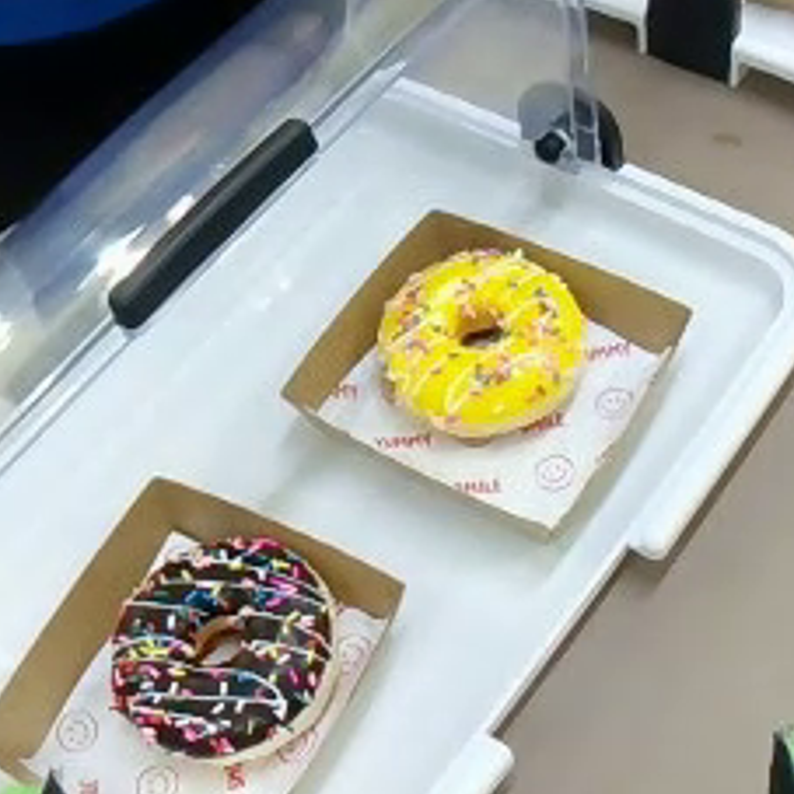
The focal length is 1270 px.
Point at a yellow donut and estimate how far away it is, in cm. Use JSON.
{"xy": [484, 337], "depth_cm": 58.4}
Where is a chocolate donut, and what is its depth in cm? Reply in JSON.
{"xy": [225, 627], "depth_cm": 49.9}
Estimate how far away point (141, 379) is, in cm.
61.5
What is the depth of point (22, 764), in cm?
49.7
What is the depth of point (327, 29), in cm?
45.6
